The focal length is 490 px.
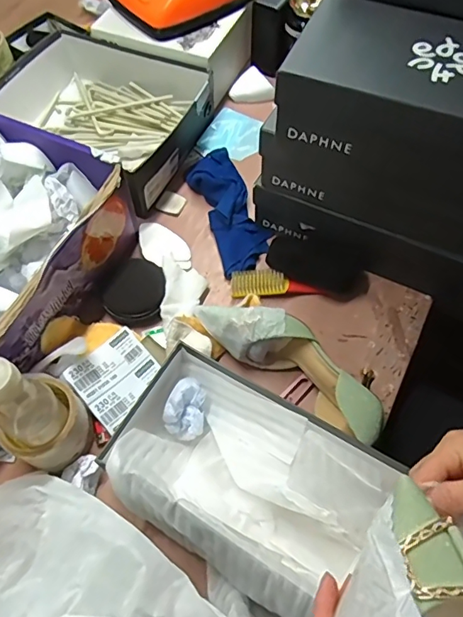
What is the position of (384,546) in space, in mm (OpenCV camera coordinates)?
(98, 153, 314)

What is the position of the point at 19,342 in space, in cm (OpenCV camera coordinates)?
(-24.7, 3.9, 56.9)

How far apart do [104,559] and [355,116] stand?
1.607 feet

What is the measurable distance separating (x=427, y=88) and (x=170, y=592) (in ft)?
1.715

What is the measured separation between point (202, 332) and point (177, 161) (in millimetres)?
299

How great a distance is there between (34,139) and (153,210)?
192 millimetres

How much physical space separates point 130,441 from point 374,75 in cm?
44.5

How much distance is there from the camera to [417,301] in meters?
0.678

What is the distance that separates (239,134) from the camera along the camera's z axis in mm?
837

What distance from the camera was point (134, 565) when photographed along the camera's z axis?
1.418ft

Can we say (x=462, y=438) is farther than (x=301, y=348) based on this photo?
No

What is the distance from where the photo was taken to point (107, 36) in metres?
0.817

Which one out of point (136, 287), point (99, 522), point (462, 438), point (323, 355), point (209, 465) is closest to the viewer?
point (462, 438)

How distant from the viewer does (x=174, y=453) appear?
22.09 inches

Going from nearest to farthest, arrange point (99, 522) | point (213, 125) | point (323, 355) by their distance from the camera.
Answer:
point (99, 522)
point (323, 355)
point (213, 125)

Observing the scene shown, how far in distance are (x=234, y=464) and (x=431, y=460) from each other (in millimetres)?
219

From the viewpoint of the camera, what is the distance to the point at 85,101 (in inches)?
34.10

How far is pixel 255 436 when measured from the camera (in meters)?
0.534

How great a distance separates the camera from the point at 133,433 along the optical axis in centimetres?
52.0

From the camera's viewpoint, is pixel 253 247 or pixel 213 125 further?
pixel 213 125

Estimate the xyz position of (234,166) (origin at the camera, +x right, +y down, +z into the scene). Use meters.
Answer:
(0.006, -0.234, 0.805)

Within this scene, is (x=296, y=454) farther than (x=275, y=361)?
No

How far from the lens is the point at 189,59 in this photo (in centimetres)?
78.2
